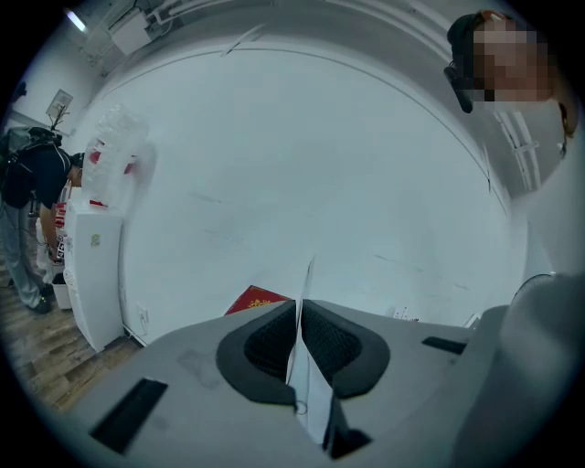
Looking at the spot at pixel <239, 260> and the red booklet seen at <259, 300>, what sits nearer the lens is the red booklet seen at <259, 300>.
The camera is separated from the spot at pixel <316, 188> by 49.6 cm.
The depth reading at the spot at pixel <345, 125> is 49.8 cm.
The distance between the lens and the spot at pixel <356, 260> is 50.1 cm.
